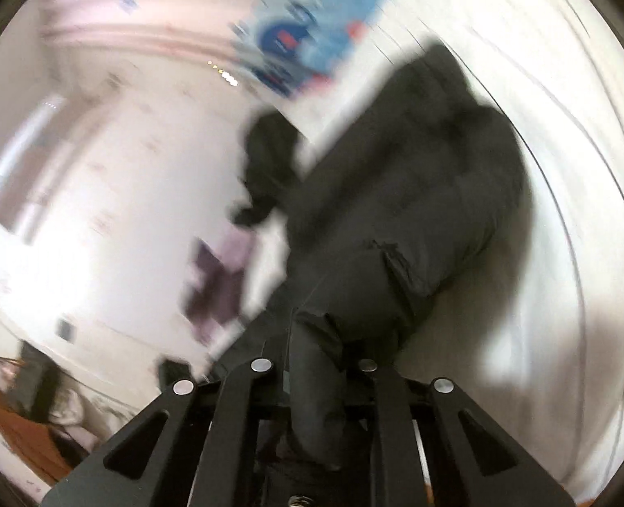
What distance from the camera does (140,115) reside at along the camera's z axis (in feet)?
3.806

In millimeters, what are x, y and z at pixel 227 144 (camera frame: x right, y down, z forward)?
(-506, -656, 1348)

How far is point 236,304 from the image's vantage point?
729 mm

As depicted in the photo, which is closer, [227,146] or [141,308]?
[141,308]

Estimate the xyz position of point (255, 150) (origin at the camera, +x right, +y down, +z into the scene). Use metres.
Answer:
(-0.225, -0.414, 0.931)

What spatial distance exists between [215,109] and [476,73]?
5.183 feet

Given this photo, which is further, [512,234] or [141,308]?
[141,308]

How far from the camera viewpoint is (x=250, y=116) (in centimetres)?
138.8

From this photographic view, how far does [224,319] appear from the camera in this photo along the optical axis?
0.714m

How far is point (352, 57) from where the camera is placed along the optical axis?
74.6 centimetres

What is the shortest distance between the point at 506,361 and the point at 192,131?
166.1 centimetres

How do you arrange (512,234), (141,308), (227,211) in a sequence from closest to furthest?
(512,234)
(141,308)
(227,211)

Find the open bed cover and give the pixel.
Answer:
(555,312)

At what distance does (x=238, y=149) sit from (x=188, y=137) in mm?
324

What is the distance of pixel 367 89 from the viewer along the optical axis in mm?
613

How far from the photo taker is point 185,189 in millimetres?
1171

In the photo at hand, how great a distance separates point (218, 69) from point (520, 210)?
1.524 m

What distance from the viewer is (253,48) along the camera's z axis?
33.34 inches
